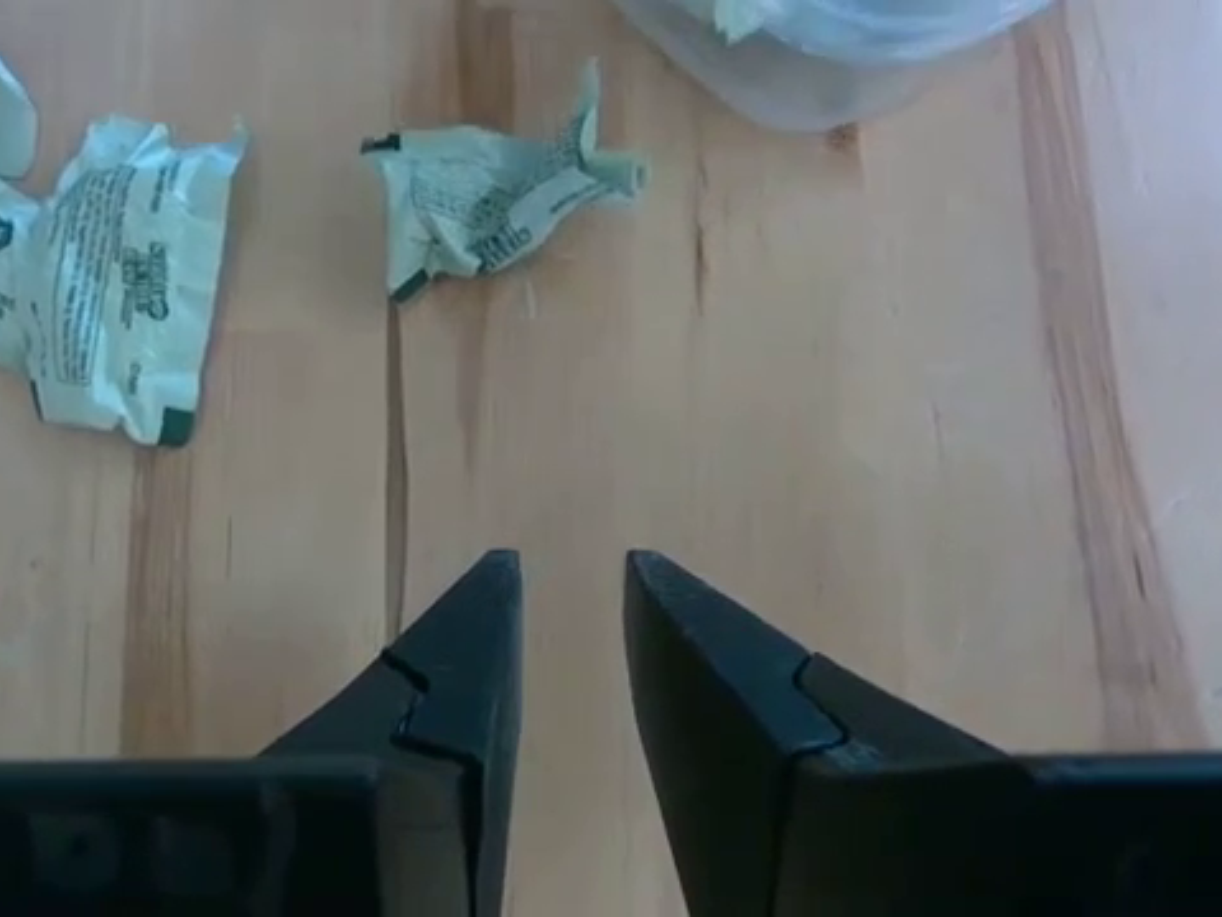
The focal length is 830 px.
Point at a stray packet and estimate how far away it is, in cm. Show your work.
Location: (484, 189)
Edge pixels: (481, 128), (526, 255)
Size in the image = √((526 − 481)² + (255 − 128)²) = 135 px
Physical size ≈ 2.4 cm
Depth = focal length × physical size ÷ size in the image = 830 × 2.4 ÷ 135 = 14.8 cm
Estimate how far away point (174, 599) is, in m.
0.137
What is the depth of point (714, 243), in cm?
15.0
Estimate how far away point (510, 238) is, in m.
0.138
